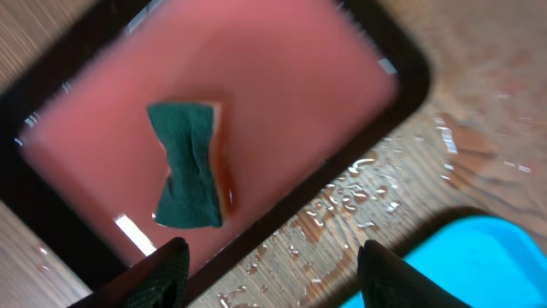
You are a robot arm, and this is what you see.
What translation, sideways and vertical only, points the jaws at the green sponge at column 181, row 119, in millimetres? Answer in JSON. Positive means left and down.
Answer:
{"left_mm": 61, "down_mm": -12}
How much more forward travel do the fingers need to be level with the green sponge, in millimetres? Answer in JSON.
Answer:
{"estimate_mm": 105}
